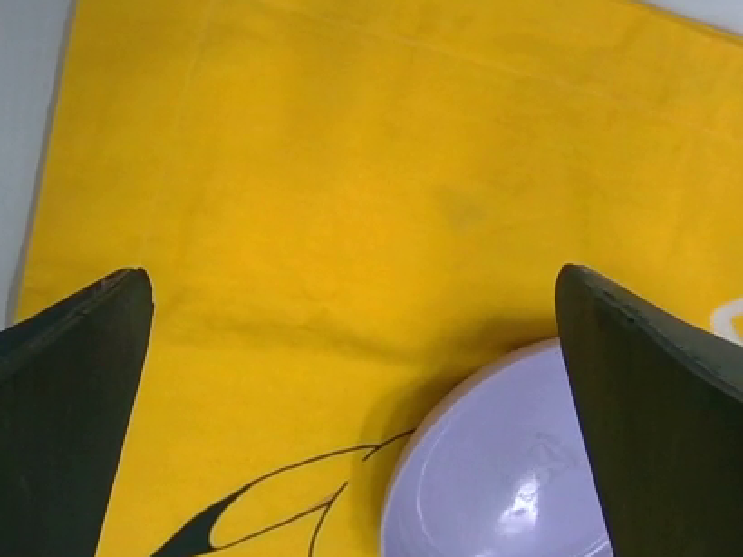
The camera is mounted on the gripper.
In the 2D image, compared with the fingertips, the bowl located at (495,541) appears lower.
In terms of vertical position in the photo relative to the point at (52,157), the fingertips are further down.
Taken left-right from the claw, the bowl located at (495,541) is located 8.3 cm to the right.
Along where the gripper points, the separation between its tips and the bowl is 2.5 cm.
